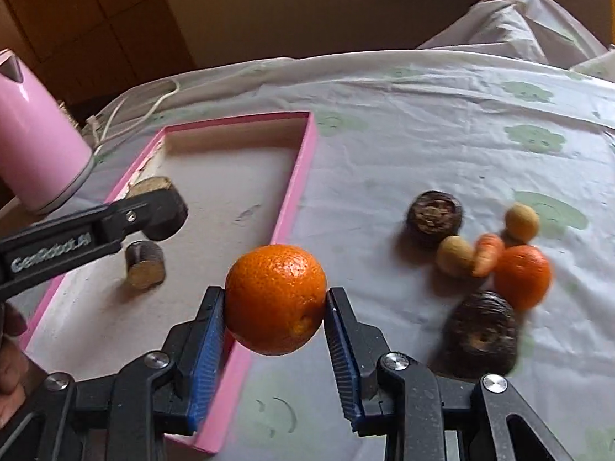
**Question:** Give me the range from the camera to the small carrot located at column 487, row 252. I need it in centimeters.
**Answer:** From the lens, the small carrot located at column 487, row 252 is about 17.6 cm away.

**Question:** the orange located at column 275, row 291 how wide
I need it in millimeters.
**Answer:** The width across the orange located at column 275, row 291 works out to 36 mm.

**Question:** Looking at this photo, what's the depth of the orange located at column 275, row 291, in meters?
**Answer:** The orange located at column 275, row 291 sits 0.109 m from the camera.

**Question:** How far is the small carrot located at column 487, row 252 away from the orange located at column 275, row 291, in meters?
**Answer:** Going straight from the small carrot located at column 487, row 252 to the orange located at column 275, row 291 covers 0.145 m.

